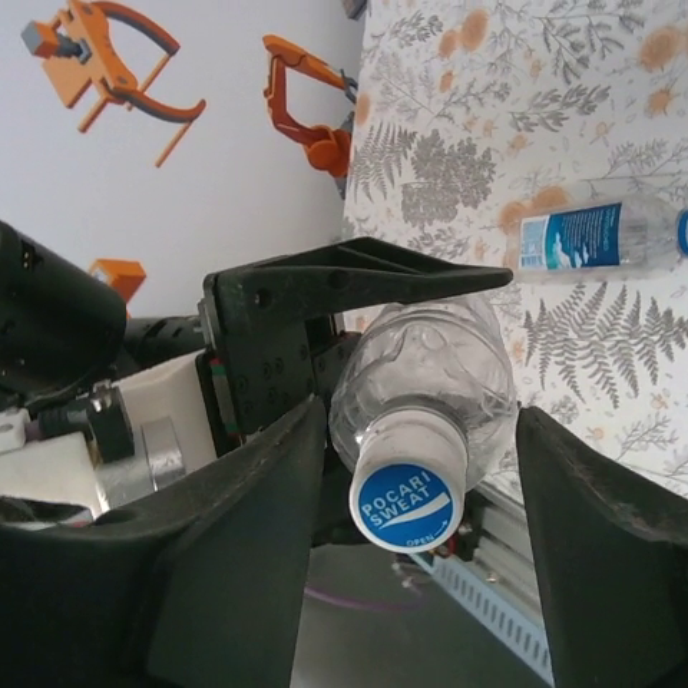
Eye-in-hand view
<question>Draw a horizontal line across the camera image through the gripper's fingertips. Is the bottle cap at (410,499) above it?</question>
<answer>no</answer>
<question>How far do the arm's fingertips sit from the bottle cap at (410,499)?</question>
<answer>2cm</answer>
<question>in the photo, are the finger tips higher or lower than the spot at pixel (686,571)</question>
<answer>higher</answer>
